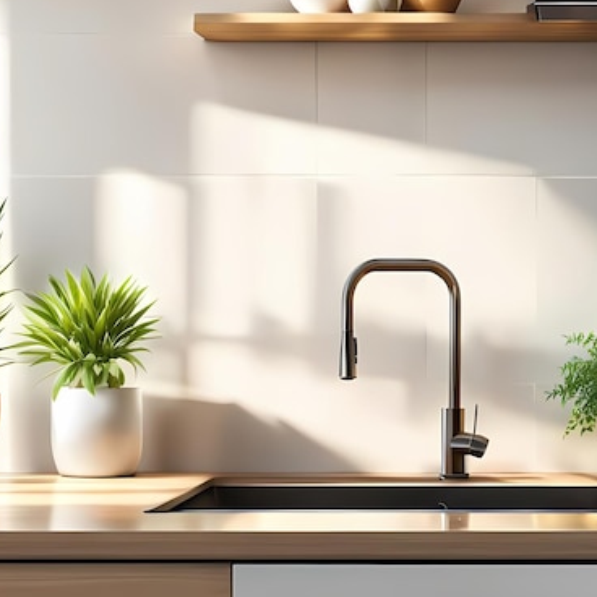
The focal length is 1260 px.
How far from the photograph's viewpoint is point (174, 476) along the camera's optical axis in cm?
218

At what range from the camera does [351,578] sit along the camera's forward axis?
4.88 feet

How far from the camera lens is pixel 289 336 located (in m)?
2.27

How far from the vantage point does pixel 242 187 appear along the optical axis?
7.48 ft

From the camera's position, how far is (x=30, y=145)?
231 cm

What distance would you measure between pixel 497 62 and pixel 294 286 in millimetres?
540

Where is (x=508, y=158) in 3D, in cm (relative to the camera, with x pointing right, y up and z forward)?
(38, 25, 226)

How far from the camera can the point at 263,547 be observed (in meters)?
1.50

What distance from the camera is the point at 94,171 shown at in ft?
7.53

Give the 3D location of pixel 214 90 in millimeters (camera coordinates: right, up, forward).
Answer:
(-149, 373, 2290)

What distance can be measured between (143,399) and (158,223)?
0.32 meters

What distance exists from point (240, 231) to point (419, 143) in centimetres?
36

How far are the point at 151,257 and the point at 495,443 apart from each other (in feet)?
2.31

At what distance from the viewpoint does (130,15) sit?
2.30 m

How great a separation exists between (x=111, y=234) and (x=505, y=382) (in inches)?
29.9

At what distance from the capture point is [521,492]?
81.4 inches

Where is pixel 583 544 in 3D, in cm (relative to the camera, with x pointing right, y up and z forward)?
(34, -29, 147)

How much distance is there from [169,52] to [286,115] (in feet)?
0.78
